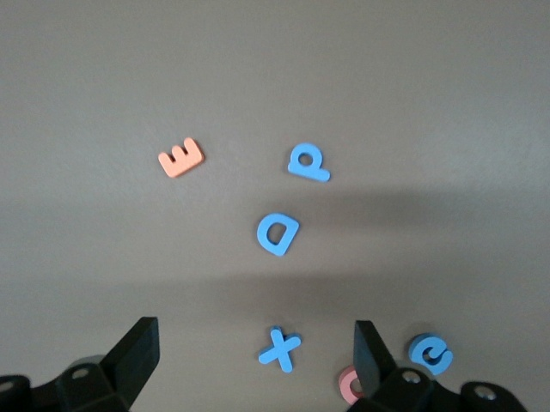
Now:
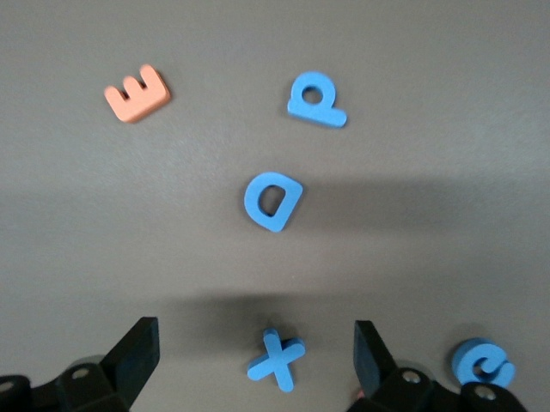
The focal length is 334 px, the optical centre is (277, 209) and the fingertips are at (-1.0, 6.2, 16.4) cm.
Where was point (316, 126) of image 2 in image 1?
[308, 181]
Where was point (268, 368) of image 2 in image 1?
[274, 355]
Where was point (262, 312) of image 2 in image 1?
[269, 313]
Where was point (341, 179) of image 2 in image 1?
[326, 218]
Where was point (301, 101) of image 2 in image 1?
[297, 164]
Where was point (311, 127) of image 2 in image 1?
[305, 181]
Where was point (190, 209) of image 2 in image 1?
[216, 238]
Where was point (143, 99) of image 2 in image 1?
[185, 161]
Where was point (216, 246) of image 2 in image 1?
[236, 265]
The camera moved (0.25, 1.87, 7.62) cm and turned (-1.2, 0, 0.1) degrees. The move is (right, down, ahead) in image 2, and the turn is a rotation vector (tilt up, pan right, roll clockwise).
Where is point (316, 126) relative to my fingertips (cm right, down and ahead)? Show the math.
Same point in image 1: (308, 181)
Lens distortion: small
Without the rotation = (308, 181) rotated by (1.2, 0, -0.1) degrees = (308, 174)
Parallax in y = 174 - 126 = 48 px
Pixels from centre = 174 - 209 = -35 px
Depth = (focal length · move down - pixels from centre · move ahead) / parallax = (334 · 1.87 - (-35) · 7.62) / 48 = (624.58 - (-266.7)) / 48 = 891.28 / 48 = 18.6 cm
Right of the camera = (x - centre x) · depth / focal length = (316 - 277) · 18.6 / 334 = 2.2 cm
Down from the camera = (y - centre y) · depth / focal length = (126 - 209) · 18.6 / 334 = -4.6 cm
From the fingertips = (right, down, depth) - fingertips = (2.2, -4.6, 18.6) - (-1.0, 6.2, 16.4) = (3.2, -10.8, 2.2) cm
Between the fingers? no
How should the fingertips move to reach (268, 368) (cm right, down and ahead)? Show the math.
Same point in image 1: (274, 355)
Lens distortion: small
Without the rotation = (274, 355) rotated by (1.2, 0, -0.1) degrees = (274, 347)
Parallax in y = 347 - 368 = -21 px
Pixels from centre = 347 - 209 = 138 px
Depth = (focal length · move down - pixels from centre · move ahead) / parallax = (334 · 1.87 - 138 · 7.62) / (-21) = (624.58 - 1051.56) / (-21) = -426.98 / (-21) = 20.3 cm
Right of the camera = (x - centre x) · depth / focal length = (268 - 277) · 20.3 / 334 = -0.5 cm
Down from the camera = (y - centre y) · depth / focal length = (368 - 209) · 20.3 / 334 = 9.7 cm
From the fingertips = (right, down, depth) - fingertips = (-0.5, 9.7, 20.3) - (-1.0, 6.2, 16.4) = (0.5, 3.5, 3.9) cm
Between the fingers? no
